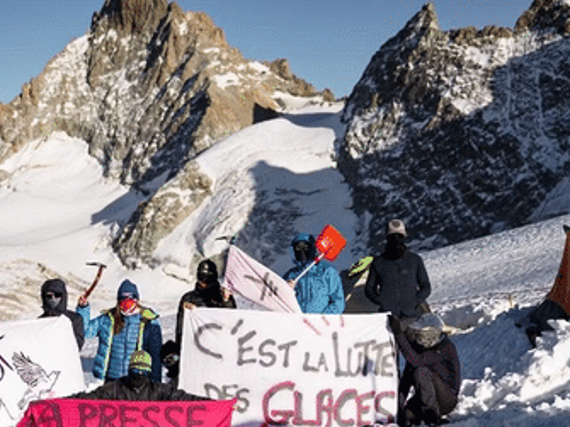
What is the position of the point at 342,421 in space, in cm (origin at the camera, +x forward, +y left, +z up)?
(749, -61, -221)

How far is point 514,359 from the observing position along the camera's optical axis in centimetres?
1000

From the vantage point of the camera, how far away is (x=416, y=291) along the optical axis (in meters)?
8.17

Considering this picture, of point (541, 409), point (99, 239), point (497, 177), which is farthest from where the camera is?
point (99, 239)

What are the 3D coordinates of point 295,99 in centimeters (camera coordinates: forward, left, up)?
(7826, -101, 1249)

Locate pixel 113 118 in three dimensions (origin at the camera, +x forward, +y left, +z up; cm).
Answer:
(7816, 1939, 1077)

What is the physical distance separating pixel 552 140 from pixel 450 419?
147ft

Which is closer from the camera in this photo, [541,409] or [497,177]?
[541,409]

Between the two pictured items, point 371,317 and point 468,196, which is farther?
point 468,196

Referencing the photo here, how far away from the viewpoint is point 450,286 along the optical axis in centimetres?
2189

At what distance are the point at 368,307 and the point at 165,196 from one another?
41.4 m

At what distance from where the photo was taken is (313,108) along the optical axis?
242 feet

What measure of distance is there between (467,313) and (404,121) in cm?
4087

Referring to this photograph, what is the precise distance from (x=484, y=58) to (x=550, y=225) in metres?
28.4

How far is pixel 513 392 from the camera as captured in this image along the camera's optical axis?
26.3 feet

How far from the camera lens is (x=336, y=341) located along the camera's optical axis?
7762mm

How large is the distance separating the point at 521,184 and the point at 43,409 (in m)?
44.8

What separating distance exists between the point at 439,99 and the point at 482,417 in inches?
1867

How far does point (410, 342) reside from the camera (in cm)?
744

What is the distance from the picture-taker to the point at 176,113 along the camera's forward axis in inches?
2816

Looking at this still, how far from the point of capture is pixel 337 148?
57.7m

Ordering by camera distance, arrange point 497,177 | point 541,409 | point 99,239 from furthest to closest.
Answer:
point 99,239 → point 497,177 → point 541,409

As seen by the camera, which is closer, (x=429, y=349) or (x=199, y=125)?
(x=429, y=349)
